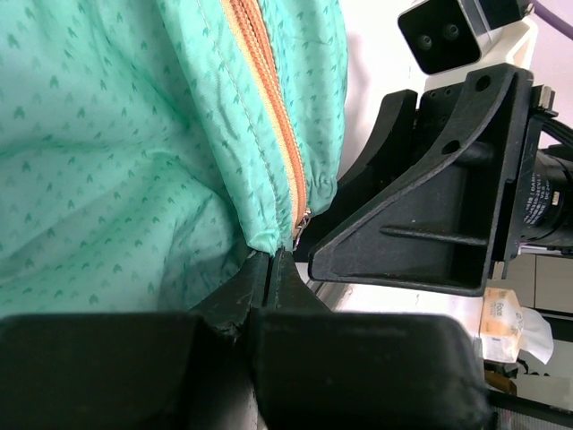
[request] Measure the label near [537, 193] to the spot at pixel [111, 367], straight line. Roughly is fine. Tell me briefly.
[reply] Best guess: 8in.
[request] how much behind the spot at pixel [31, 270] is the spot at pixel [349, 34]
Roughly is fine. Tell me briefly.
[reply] Approximately 6in.
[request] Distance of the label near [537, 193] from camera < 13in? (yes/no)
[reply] Yes.
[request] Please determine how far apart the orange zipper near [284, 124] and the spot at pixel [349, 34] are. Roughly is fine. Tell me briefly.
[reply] Approximately 6in.
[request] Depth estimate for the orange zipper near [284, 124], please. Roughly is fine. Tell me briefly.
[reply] Roughly 6in.
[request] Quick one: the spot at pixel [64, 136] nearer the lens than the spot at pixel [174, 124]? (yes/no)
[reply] Yes.
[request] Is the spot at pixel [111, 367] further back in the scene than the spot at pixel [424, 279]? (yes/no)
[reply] No.
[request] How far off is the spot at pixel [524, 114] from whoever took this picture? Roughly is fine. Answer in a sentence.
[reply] The spot at pixel [524, 114] sits about 6in away.
